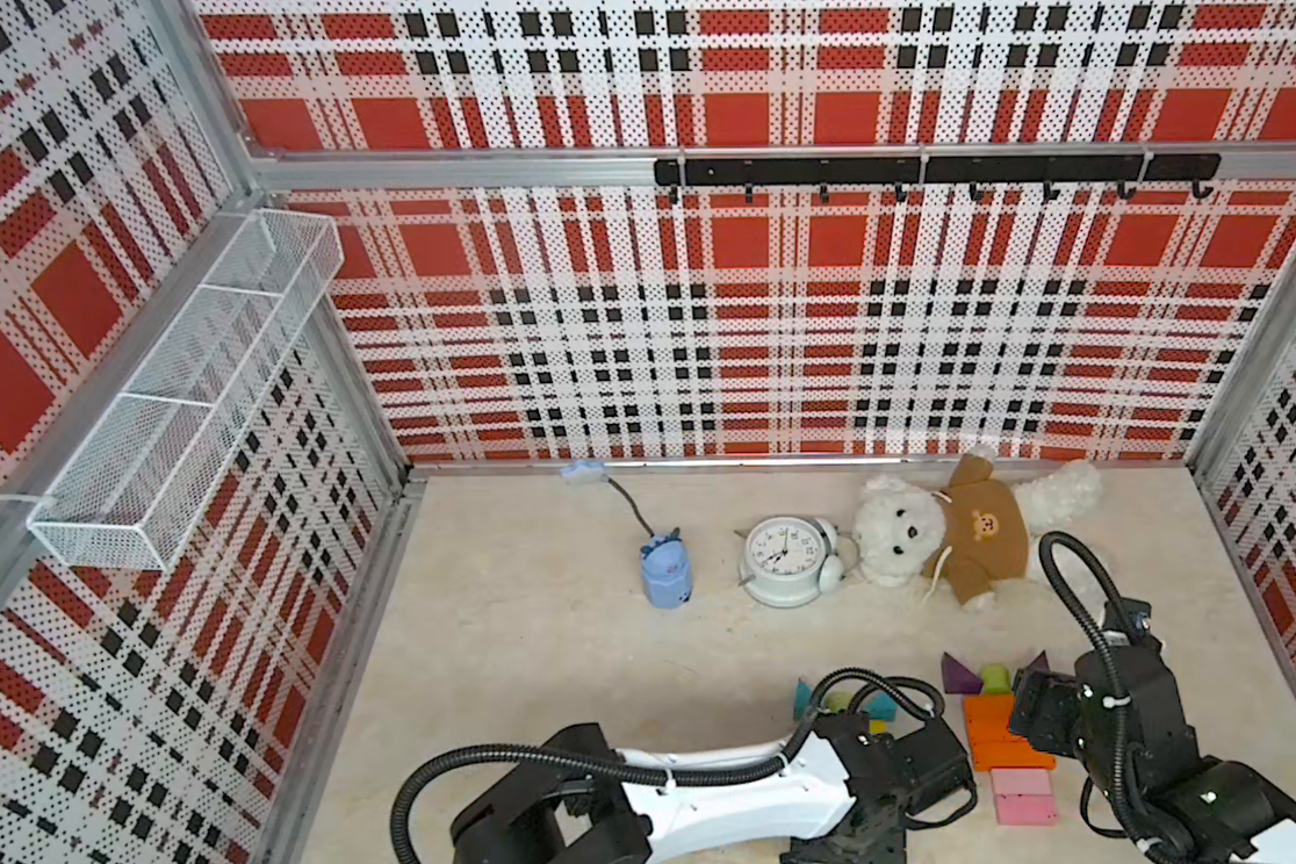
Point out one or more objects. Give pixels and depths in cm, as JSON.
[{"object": "purple triangle block", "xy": [956, 681], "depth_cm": 98.7}, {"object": "white teddy bear brown hoodie", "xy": [976, 534], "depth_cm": 105.5}, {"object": "white alarm clock", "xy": [789, 561], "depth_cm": 107.0}]
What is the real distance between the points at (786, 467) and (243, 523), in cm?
71.5
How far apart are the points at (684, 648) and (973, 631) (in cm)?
35.8
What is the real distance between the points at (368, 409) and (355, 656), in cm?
34.3
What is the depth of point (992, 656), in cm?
105.0
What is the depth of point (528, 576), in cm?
110.8
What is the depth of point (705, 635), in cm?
106.5
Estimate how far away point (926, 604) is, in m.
1.079
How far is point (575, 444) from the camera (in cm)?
126.8
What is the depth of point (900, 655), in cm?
103.6
